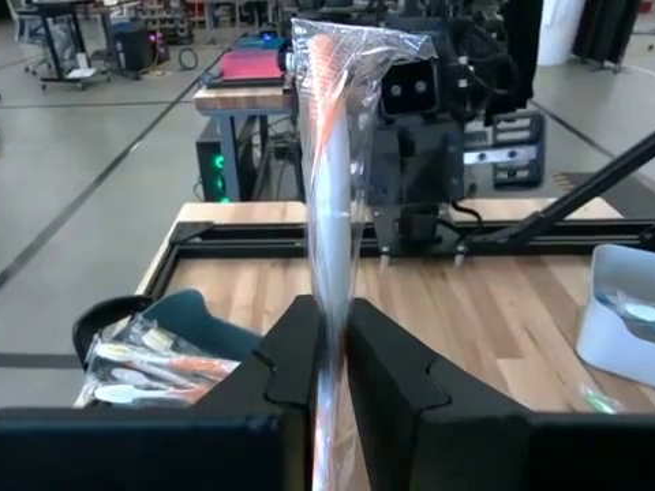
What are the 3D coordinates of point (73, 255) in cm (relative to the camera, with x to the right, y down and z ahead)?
(-132.7, 5.3, 219.4)

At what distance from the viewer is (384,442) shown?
73mm

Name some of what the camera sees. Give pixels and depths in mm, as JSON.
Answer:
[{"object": "wrapped toothbrush", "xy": [329, 205], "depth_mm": 97}]

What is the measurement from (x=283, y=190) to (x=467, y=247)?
2004 mm

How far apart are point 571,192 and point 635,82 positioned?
5.49 m

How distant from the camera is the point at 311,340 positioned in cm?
8.0

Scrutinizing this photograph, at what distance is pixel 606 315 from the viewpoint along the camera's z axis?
1.504 feet

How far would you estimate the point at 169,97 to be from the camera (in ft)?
15.69

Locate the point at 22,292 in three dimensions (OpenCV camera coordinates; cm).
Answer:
(-142.2, 22.0, 193.6)

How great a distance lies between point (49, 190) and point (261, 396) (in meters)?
3.42

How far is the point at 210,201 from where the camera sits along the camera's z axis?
7.658 feet

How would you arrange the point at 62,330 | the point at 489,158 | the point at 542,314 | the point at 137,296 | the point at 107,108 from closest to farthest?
the point at 489,158 < the point at 137,296 < the point at 542,314 < the point at 62,330 < the point at 107,108

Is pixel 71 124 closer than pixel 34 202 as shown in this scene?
No

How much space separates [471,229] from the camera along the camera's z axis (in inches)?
27.48

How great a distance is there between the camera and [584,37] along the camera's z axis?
5474 mm

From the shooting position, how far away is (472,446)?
4.6 cm

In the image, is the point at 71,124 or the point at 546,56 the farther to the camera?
the point at 546,56

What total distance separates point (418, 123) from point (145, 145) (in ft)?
12.04
